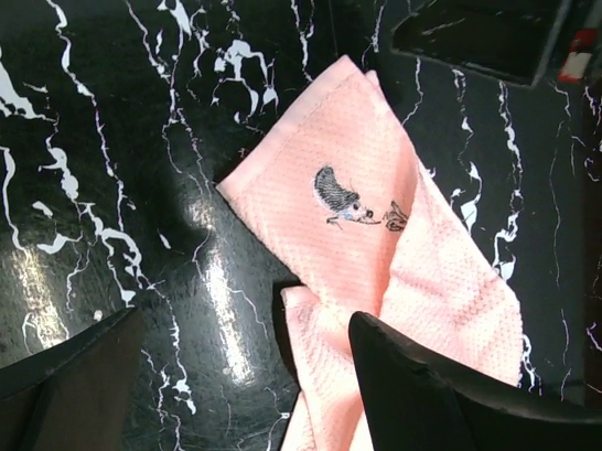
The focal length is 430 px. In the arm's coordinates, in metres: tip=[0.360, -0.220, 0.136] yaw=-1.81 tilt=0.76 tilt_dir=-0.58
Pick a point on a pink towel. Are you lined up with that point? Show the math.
Pink towel: at (335, 192)
Going straight down, the gripper lands at: (188, 269)
Offset right in the picture: about 0.092 m
Offset up in the picture: about 0.047 m
Picture right, in the arm's axes = (cos(yaw), sin(yaw)) = (cos(-1.81), sin(-1.81)) = (-0.237, -0.972)
Picture up, in the arm's axes = (-sin(yaw), cos(yaw)) = (0.972, -0.237)
Move = offset right * picture right + offset up * picture up = 0.092 * (-0.237, -0.972) + 0.047 * (0.972, -0.237) = (0.024, -0.101) m
Target = tip + move = (0.360, -0.220) + (0.024, -0.101) = (0.384, -0.321) m
Distance to move = sqrt(0.024^2 + (-0.101)^2) = 0.104 m
Lined up (within 0.02 m)? 0.104 >= 0.02, so no
